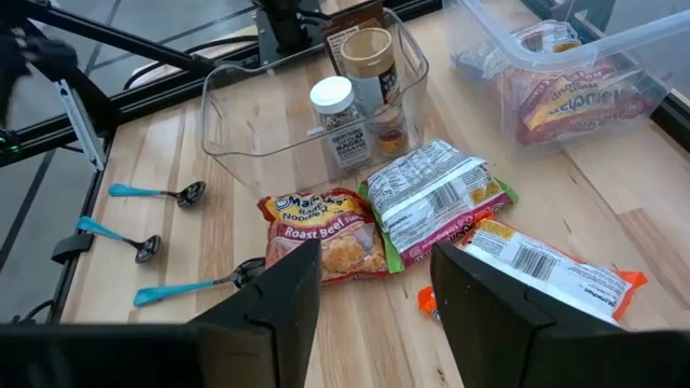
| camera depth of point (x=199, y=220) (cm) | 46 |
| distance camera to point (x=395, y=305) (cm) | 34 |
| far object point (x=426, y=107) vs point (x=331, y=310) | point (x=426, y=107) |
